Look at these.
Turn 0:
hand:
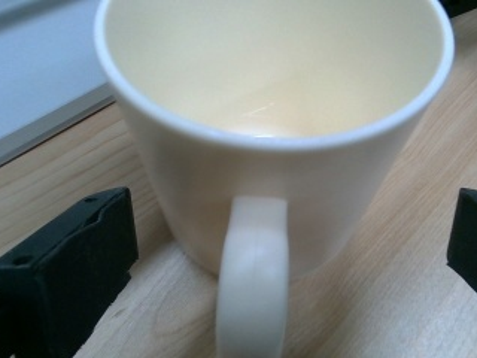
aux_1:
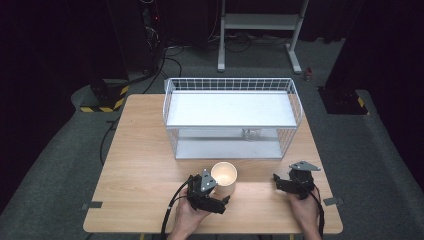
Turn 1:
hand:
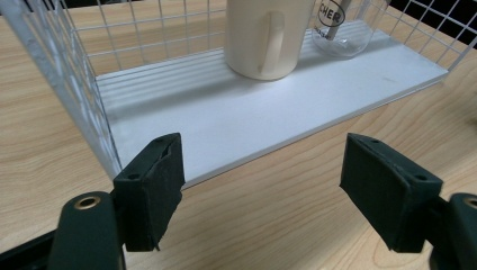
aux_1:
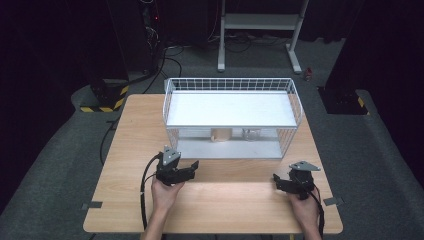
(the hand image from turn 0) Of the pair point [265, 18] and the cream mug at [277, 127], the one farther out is the cream mug at [277, 127].
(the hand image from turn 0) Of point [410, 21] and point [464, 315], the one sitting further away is point [464, 315].
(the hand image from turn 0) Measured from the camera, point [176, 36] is 11 centimetres away.
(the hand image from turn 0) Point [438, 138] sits 17 centimetres from the camera.
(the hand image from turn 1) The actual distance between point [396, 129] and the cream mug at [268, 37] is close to 17 centimetres.
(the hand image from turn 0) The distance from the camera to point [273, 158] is 6 centimetres.
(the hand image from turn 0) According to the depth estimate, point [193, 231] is 10 centimetres from the camera.
